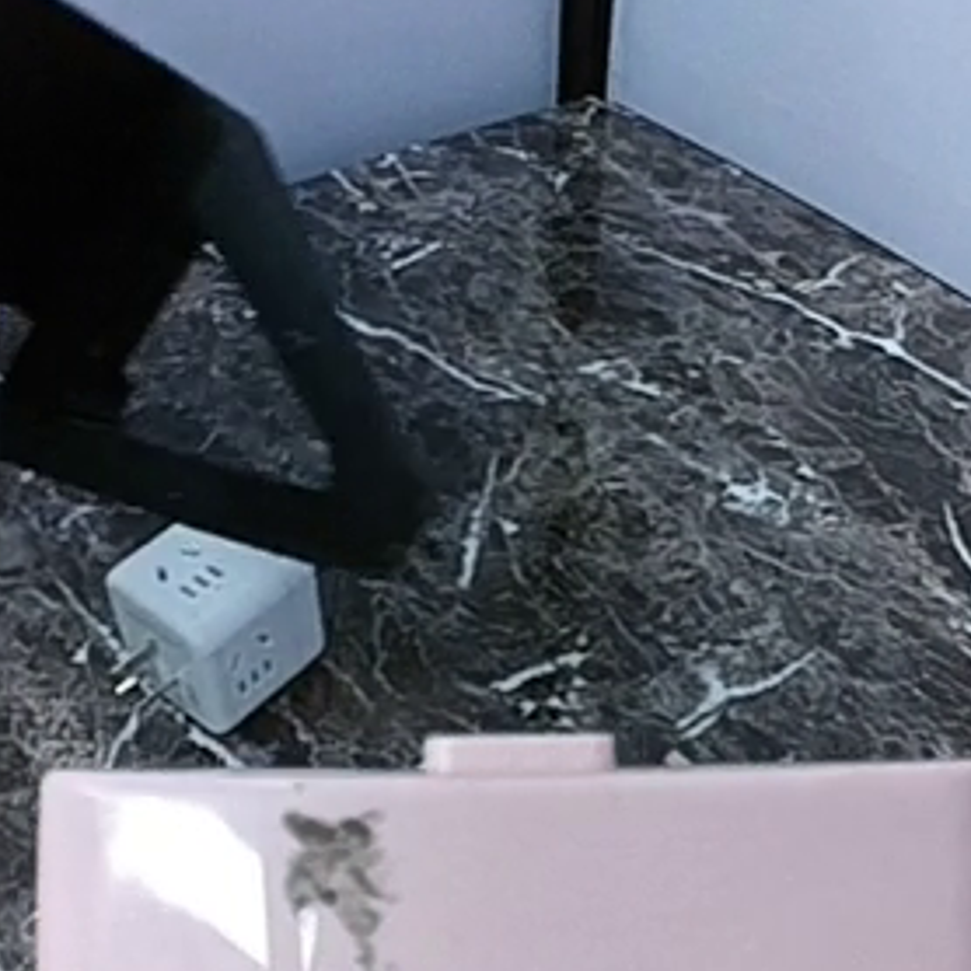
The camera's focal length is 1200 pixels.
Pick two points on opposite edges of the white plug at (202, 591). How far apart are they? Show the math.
Actual size ≈ 7.1 cm
Opposite edges: (158, 540), (283, 685)
Size in the image = √((283 − 158)² + (685 − 540)²) = 191 px
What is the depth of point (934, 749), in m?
0.439
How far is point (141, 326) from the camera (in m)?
0.175
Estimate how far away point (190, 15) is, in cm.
68.1
